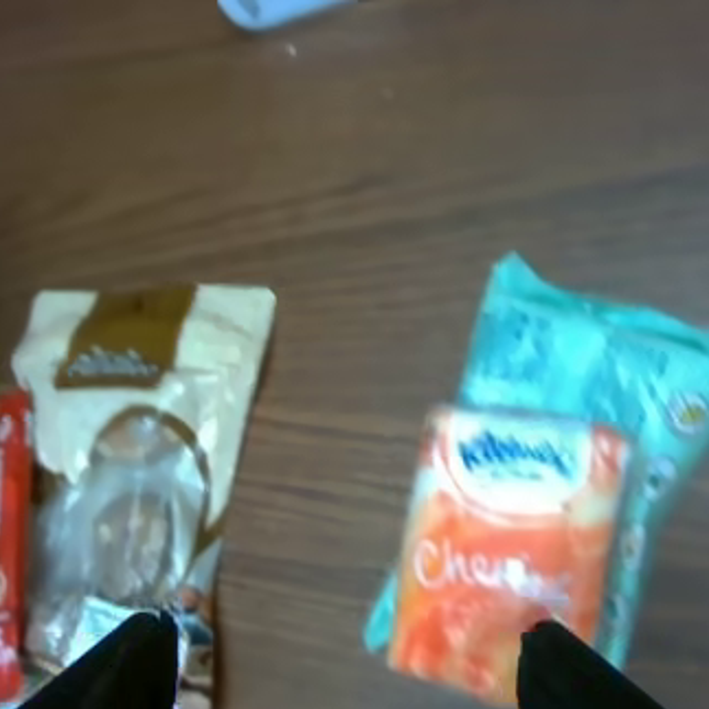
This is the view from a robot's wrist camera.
A gripper closing on the orange box needs an opening of about 5.1 cm.
The maximum extent of the orange box is roughly 7.6 cm.
